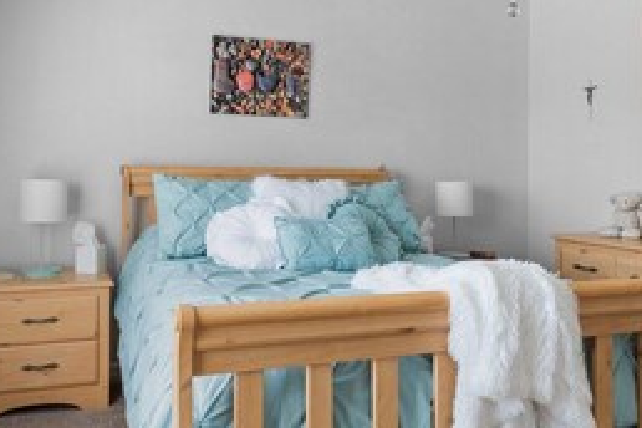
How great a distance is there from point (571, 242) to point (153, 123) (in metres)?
2.37

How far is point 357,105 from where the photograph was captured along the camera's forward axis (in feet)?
13.6

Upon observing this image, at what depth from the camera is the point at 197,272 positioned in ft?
9.14

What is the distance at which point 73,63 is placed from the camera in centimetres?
348

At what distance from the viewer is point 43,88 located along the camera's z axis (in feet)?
11.3

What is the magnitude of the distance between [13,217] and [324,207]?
1639 millimetres

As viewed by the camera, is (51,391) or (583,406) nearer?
(583,406)

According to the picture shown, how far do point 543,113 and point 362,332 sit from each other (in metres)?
3.30

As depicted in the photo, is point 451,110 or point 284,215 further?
point 451,110

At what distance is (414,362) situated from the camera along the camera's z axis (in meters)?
1.81

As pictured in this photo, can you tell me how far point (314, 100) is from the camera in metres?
4.02

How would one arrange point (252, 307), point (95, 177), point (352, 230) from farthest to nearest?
point (95, 177)
point (352, 230)
point (252, 307)

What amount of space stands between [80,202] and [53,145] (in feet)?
1.11

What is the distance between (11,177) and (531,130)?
3.30 meters

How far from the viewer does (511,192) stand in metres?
4.59

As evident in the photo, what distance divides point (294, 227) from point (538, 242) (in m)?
2.26

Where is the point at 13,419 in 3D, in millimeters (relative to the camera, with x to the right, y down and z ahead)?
(-1398, 920, 2997)

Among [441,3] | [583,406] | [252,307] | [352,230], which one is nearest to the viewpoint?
[252,307]

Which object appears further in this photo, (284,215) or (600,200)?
(600,200)

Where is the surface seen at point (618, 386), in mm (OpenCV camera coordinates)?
(860, 497, 2027)

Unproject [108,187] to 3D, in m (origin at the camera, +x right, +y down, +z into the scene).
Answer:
(-1.18, -0.15, 3.58)

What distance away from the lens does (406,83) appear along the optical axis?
4.27 m

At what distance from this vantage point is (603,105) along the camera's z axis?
13.1 ft
